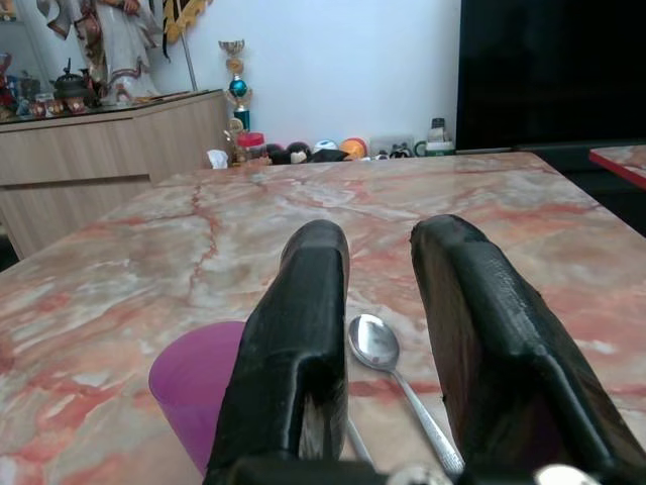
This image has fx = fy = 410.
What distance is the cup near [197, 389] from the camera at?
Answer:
27 cm
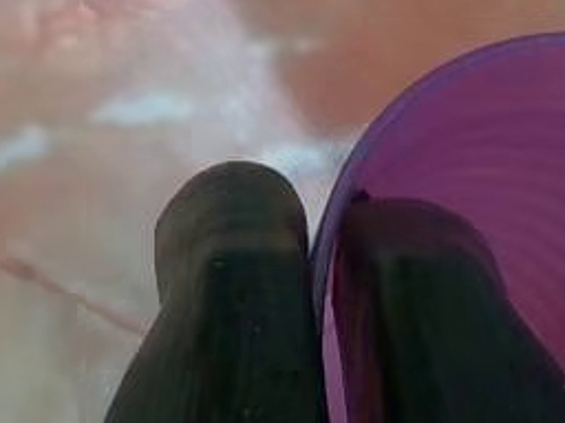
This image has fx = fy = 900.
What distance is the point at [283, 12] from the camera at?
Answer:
22 cm
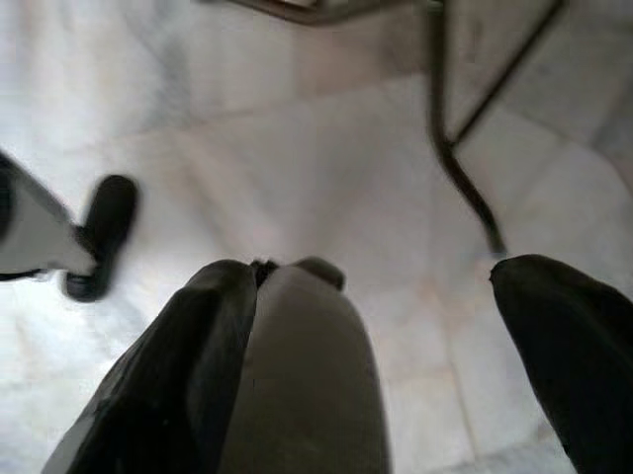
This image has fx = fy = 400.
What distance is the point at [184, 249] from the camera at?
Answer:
61 cm
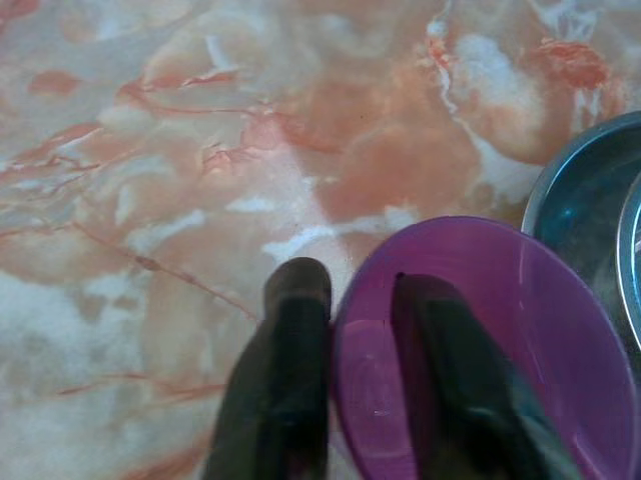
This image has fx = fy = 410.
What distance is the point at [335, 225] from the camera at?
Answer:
20 cm
